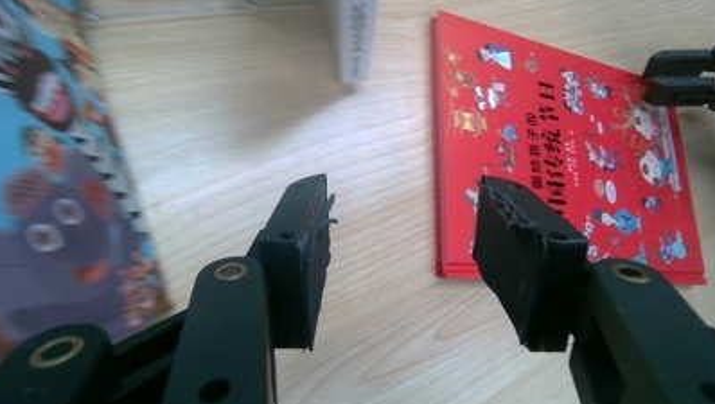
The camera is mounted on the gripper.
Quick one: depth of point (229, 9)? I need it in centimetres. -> 21.5
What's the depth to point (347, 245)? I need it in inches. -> 8.4
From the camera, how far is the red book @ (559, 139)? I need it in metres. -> 0.274
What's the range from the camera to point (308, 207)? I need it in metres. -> 0.090
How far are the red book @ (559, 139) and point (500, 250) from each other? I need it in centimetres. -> 21.9
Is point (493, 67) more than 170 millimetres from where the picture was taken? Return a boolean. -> true
